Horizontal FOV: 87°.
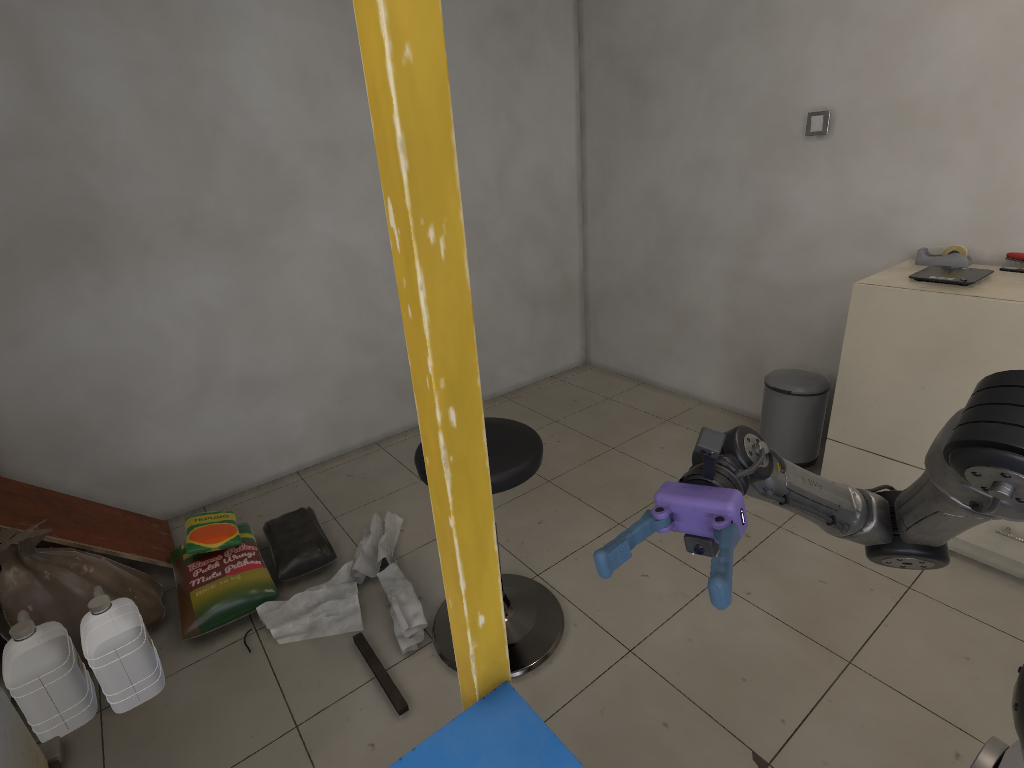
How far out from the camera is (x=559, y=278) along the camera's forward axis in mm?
3295

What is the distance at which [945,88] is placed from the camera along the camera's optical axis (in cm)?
180.4

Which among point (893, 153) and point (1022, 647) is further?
point (893, 153)

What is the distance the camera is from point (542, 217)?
3092 mm

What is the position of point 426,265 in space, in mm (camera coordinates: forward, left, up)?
(456, 72, 100)

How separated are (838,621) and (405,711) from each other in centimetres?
124.5

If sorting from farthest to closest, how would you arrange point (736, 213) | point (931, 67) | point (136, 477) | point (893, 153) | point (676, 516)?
point (736, 213) → point (136, 477) → point (893, 153) → point (931, 67) → point (676, 516)

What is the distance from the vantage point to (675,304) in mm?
2921

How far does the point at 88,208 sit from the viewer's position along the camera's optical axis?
6.153ft

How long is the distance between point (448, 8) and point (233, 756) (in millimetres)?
2875

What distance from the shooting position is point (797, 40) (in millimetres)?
2105

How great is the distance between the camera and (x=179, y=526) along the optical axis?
7.373ft

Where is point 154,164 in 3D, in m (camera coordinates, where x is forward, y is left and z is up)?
(1.954, 1.291, 0.793)

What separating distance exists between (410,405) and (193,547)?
1.265 meters

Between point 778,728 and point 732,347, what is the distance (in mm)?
1808

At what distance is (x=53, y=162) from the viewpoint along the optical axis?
179.1 centimetres

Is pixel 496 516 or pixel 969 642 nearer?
pixel 969 642

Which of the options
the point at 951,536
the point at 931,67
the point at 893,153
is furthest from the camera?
the point at 893,153

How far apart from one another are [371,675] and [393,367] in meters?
1.552

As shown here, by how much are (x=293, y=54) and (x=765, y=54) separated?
6.224 ft

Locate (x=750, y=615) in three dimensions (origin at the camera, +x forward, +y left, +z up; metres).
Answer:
(1.612, -0.710, -0.689)

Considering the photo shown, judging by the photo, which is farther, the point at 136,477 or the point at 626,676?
the point at 136,477

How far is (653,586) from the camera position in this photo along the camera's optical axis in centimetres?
174.7
